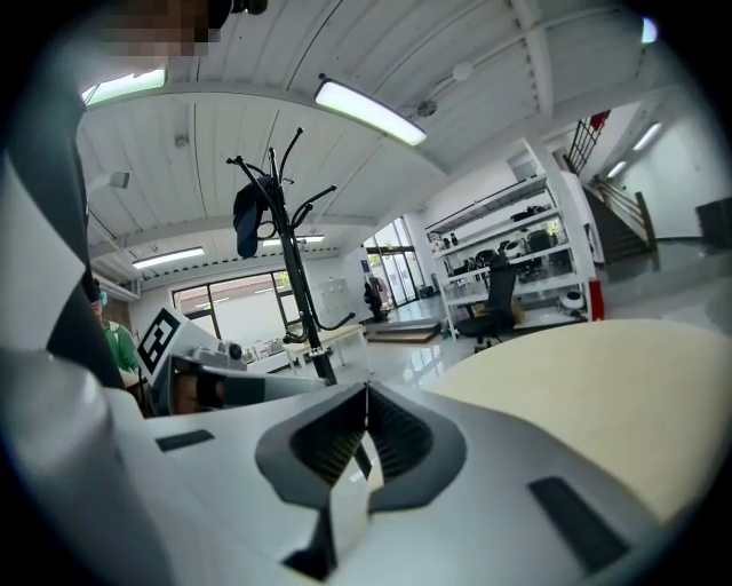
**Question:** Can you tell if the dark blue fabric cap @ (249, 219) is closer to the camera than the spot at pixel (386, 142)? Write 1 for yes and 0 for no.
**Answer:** 1

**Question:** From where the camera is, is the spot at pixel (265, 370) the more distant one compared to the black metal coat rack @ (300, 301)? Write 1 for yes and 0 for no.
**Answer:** 1

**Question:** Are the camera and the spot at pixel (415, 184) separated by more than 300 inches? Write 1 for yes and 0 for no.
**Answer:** 0

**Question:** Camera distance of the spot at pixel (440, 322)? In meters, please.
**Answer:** About 3.24 meters

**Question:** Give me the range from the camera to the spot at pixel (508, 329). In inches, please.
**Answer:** About 55 inches

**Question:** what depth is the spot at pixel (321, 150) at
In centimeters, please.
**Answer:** About 161 centimeters

